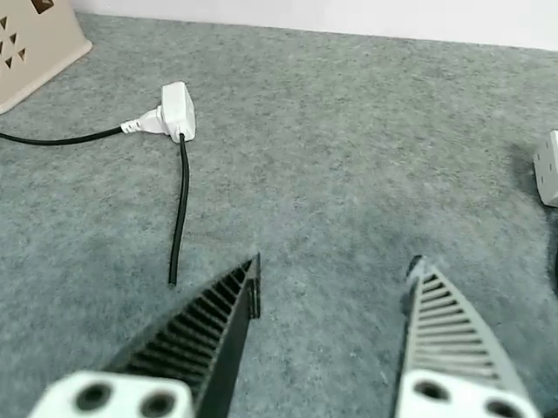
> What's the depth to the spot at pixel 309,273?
Depth: 0.241 m.
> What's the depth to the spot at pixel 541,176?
Depth: 0.268 m.
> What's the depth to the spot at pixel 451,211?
Depth: 0.266 m.
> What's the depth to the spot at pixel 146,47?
Depth: 0.427 m.
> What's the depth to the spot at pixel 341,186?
Depth: 0.285 m.
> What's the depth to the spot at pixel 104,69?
Depth: 0.403 m.
